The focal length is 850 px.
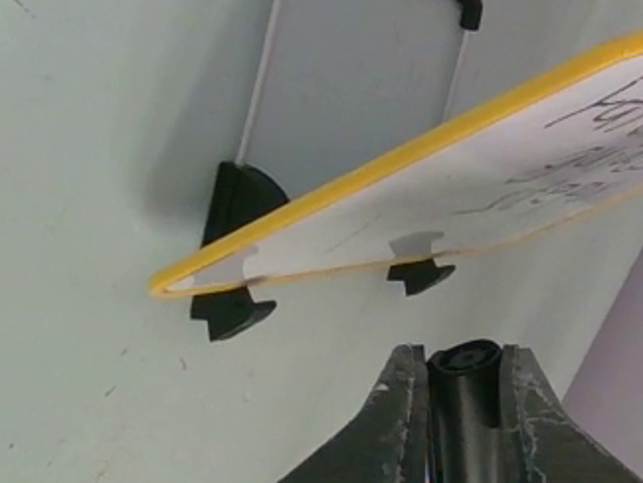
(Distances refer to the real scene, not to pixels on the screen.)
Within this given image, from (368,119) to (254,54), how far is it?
0.301 feet

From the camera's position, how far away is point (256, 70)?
0.365 m

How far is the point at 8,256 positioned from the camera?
0.308m

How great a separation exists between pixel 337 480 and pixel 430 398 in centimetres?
2.9

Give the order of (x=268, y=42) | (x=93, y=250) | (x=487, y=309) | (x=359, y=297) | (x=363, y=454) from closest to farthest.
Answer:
(x=363, y=454)
(x=93, y=250)
(x=268, y=42)
(x=359, y=297)
(x=487, y=309)

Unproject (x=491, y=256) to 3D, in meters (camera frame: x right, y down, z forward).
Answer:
(0.124, 0.011, 0.609)

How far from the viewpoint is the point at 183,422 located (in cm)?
40.9

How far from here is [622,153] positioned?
1.078ft

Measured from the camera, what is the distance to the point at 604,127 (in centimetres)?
27.8

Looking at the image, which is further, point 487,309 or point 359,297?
point 487,309

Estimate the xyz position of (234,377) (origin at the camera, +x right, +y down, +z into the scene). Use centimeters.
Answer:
(-4.0, 6.6, 42.7)

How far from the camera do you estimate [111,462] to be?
1.252ft

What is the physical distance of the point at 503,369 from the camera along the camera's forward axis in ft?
0.408

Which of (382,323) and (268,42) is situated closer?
(268,42)

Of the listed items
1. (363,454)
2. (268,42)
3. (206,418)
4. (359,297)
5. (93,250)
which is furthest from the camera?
(359,297)

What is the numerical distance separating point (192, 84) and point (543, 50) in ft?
0.987

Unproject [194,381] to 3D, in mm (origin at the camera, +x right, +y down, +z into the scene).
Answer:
(-56, 64, 405)

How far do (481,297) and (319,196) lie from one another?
0.371 metres

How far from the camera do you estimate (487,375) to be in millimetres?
126

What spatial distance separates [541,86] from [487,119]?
0.062 feet

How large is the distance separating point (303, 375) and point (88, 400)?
14.2cm

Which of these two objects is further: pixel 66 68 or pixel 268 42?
pixel 268 42

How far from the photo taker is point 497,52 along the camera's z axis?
512 mm
